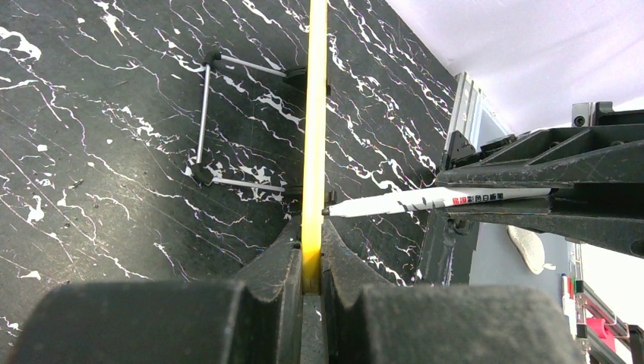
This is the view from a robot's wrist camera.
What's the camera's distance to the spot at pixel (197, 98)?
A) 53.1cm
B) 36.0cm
B) 36.0cm
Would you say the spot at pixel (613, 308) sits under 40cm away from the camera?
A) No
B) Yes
A) No
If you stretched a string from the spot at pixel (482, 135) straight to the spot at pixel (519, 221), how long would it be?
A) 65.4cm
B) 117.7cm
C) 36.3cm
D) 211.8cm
A) 65.4cm
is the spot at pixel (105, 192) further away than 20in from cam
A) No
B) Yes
A) No
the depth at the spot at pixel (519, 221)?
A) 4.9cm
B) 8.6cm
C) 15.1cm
C) 15.1cm
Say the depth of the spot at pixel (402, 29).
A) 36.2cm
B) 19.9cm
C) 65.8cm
C) 65.8cm
